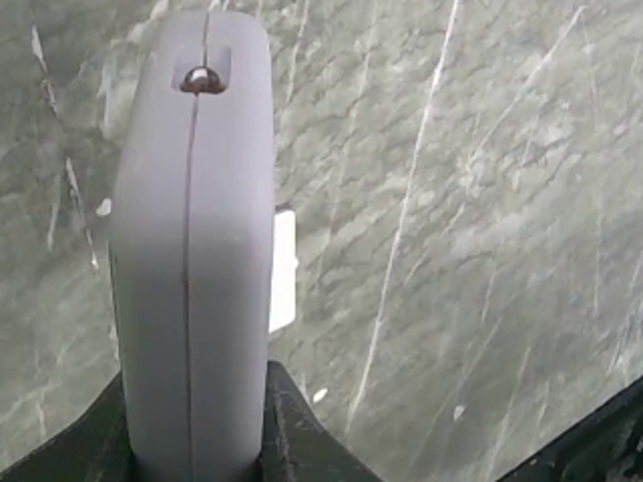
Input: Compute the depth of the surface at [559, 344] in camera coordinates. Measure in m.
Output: 0.468 m
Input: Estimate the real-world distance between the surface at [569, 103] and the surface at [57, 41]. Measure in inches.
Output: 10.2 in
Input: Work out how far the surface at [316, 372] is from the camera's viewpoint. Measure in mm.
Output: 343 mm
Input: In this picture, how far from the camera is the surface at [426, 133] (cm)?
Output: 34.0 cm
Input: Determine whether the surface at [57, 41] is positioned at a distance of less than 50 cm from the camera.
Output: yep
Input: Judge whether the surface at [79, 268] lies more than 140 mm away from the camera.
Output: yep
